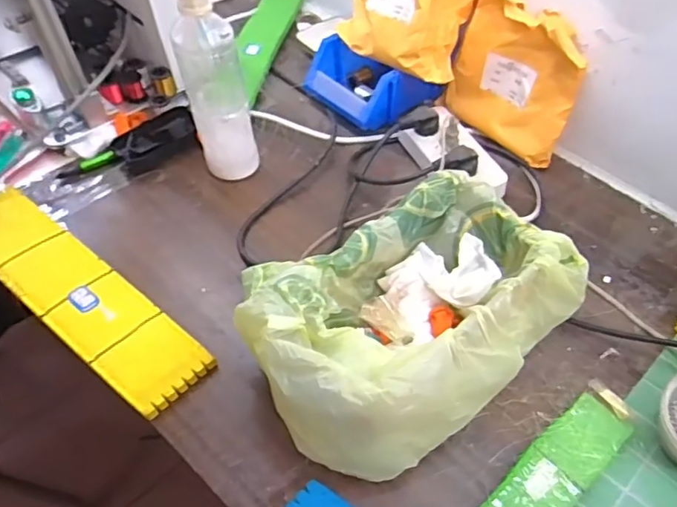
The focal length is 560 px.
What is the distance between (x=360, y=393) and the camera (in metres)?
0.407

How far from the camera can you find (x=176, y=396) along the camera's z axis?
20.66 inches

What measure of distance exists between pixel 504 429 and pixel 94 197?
541mm

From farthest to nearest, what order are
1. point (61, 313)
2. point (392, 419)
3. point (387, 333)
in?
point (61, 313) > point (387, 333) > point (392, 419)

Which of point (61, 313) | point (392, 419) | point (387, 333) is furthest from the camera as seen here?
point (61, 313)

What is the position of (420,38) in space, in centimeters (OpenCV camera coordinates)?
(10.2, -25.1, 68.5)

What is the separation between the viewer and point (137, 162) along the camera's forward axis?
2.376 ft

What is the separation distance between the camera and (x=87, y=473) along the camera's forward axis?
104.7cm

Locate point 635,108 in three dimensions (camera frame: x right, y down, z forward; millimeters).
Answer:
(347, -168, 629)

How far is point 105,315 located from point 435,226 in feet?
1.097

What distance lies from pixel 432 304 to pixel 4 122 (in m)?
0.603

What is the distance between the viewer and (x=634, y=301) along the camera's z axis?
566 mm

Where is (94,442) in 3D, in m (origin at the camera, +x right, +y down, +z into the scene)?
(-0.440, 0.352, 1.056)

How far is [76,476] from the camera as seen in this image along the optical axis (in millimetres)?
1046

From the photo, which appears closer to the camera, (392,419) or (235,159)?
(392,419)

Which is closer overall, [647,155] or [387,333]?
[387,333]

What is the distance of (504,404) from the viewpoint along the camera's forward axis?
1.638 ft

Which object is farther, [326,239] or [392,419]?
[326,239]

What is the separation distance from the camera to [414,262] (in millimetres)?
537

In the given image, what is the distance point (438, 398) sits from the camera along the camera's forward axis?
42.4cm

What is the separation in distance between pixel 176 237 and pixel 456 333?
0.362 meters

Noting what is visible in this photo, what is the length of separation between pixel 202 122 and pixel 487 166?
33.2cm

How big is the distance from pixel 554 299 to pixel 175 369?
0.361 meters
